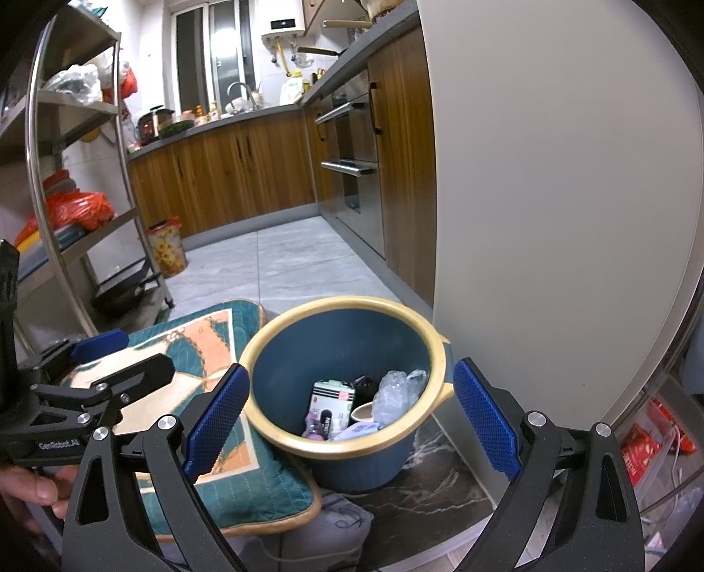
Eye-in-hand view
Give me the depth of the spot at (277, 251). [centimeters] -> 135.7 centimeters, roughly.
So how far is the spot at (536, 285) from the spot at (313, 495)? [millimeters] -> Roughly 311 millimeters in a straight line.
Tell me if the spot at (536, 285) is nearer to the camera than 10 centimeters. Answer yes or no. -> No
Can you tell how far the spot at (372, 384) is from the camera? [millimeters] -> Its depth is about 481 millimeters.
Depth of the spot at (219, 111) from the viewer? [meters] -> Close to 1.654 meters.
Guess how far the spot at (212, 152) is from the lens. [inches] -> Roughly 53.8 inches.
